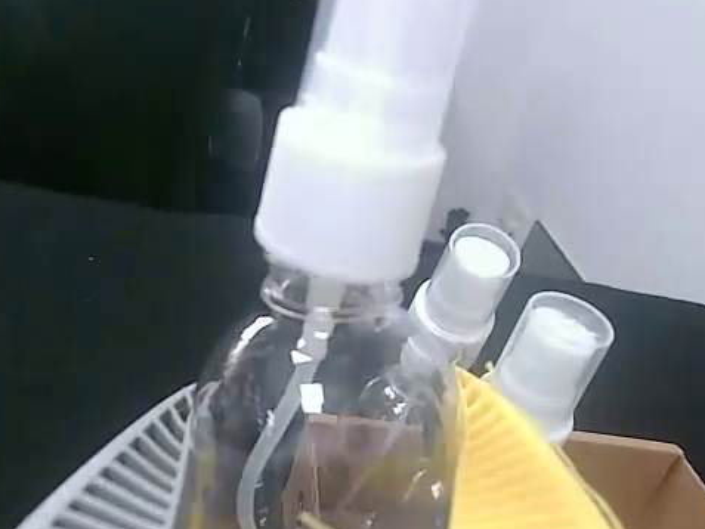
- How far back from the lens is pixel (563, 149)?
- Pixel (563, 149) sits about 138.8 centimetres away.
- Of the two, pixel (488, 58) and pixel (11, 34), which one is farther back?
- Pixel (488, 58), I'd say.
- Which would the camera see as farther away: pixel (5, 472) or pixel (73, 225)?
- The farther one is pixel (73, 225).
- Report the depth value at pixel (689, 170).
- 103.7 centimetres.
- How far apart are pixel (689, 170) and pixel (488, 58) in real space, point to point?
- 80.6 centimetres or so.
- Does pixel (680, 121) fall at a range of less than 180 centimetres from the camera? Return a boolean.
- True
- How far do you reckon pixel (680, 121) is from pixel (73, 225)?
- It comes to 97.2 centimetres.
